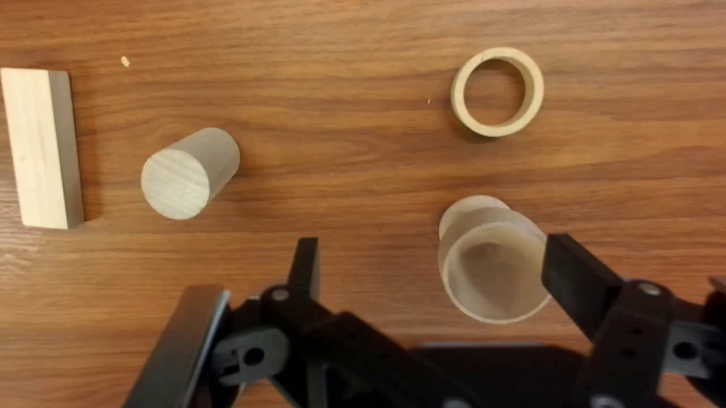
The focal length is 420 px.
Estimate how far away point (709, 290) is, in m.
0.24
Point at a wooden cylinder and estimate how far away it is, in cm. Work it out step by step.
Position in the image: (190, 169)
Edge pixels: (167, 147), (215, 195)
Size in pixels = √((215 - 167)² + (195 - 147)²) = 68 px
Actual size ≈ 2.9 cm
Depth = focal length × actual size / size in pixels = 420 × 2.9 / 68 = 17.9 cm
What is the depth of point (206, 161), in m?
0.19
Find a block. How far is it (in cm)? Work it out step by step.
Position in the image: (36, 88)
Edge pixels: (33, 69), (52, 227)
Size in pixels = √((52 - 33)² + (227 - 69)²) = 159 px
Actual size ≈ 9.2 cm
Depth = focal length × actual size / size in pixels = 420 × 9.2 / 159 = 24.3 cm
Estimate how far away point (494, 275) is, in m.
0.20
